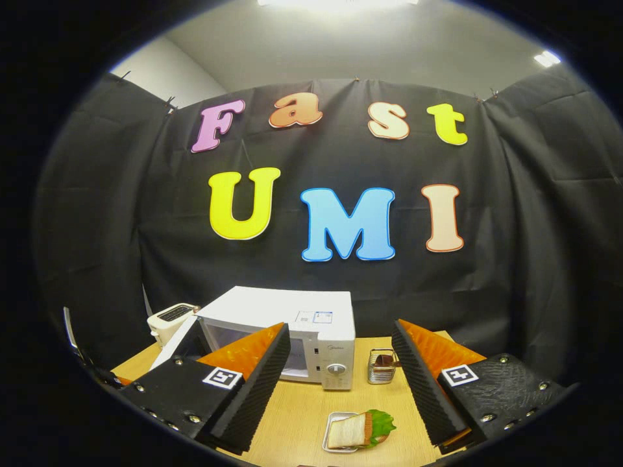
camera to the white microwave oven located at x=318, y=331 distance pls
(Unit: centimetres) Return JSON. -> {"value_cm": 41.1}
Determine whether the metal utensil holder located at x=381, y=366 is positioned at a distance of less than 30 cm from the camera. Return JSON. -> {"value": false}
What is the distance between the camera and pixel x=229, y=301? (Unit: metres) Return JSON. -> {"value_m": 0.568}
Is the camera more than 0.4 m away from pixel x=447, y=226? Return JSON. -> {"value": true}
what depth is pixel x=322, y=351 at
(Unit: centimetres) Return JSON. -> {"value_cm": 39.0}
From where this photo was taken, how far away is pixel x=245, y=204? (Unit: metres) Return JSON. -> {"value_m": 0.779}
